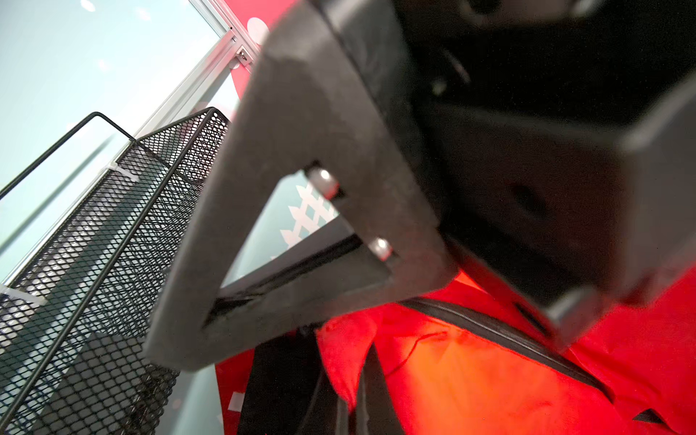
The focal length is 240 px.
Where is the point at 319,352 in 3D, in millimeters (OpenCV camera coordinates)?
(-10, 42, 77)

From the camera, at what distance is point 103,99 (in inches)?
12.67

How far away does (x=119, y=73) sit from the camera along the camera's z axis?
1.121ft

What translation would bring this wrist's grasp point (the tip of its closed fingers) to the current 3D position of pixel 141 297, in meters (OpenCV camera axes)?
(-0.151, 0.008, 0.079)

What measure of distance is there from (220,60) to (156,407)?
0.49m

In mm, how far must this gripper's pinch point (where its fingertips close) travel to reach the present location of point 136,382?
175

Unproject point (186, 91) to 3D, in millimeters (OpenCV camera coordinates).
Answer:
(-260, -178, 384)

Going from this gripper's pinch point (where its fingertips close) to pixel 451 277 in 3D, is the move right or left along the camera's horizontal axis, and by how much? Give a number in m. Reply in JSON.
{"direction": "right", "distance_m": 0.026}

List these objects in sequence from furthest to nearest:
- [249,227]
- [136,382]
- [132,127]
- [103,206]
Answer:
1. [132,127]
2. [103,206]
3. [136,382]
4. [249,227]

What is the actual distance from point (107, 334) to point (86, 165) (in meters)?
0.25

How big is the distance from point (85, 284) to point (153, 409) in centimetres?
17.4

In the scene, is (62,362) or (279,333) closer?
(279,333)

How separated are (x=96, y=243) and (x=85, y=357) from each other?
0.591 ft

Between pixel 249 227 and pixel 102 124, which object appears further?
pixel 102 124

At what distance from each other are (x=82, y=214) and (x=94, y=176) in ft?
0.22

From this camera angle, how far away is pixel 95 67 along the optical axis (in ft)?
1.05

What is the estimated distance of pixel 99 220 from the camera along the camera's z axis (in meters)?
0.27

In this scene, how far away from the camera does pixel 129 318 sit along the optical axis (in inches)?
6.58

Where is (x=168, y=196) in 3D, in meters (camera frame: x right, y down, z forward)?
(-0.149, -0.012, 0.198)

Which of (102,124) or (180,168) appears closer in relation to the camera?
(180,168)

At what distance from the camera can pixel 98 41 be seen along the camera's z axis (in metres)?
0.33

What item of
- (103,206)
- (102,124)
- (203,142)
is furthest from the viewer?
(102,124)

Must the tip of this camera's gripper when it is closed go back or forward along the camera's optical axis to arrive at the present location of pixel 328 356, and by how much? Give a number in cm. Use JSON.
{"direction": "back", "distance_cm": 2.0}

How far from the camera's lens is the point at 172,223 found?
0.20 meters

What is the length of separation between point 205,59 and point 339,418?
1.753 feet

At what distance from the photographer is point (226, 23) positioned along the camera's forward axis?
1.565 feet

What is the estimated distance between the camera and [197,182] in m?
0.23
